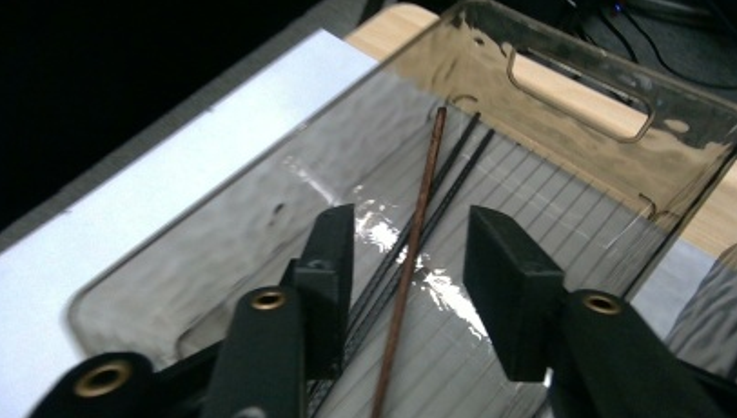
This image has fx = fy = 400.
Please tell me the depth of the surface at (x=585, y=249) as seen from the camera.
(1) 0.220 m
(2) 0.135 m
(1)
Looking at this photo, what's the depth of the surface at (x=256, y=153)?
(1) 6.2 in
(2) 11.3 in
(2)
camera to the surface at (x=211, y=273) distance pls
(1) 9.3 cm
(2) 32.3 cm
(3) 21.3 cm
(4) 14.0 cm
(3)
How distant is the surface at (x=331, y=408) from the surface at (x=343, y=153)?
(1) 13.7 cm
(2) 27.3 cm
(1)
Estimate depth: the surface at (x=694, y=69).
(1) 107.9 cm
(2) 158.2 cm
(1)
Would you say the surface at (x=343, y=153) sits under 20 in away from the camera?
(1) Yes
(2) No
(1)
